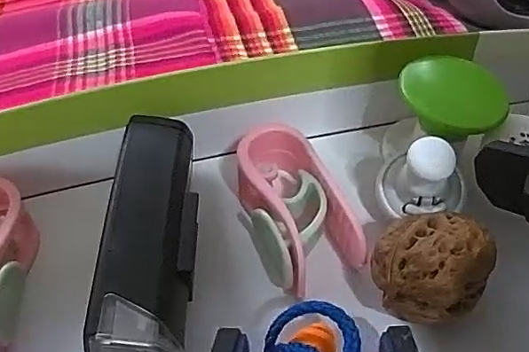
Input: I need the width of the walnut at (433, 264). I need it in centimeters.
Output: 2.9
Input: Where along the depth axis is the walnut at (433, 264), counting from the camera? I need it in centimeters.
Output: 12.0
